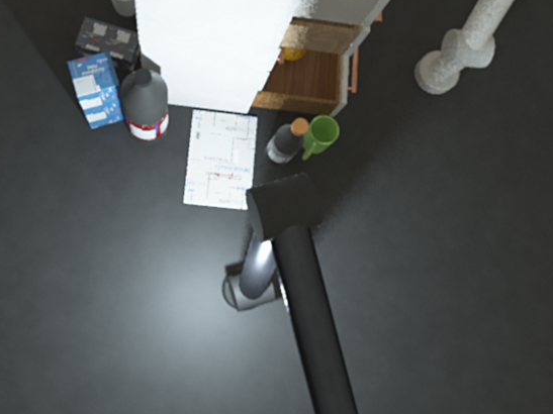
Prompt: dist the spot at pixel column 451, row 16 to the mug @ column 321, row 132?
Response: 0.47 m.

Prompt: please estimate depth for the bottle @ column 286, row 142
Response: 1.15 m.

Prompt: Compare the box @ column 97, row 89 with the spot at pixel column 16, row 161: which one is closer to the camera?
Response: The box @ column 97, row 89.

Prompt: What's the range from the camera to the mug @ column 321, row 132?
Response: 1.34 m.

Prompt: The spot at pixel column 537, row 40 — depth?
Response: 1.49 m.

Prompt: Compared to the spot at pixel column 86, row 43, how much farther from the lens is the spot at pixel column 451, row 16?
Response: 0.26 m.

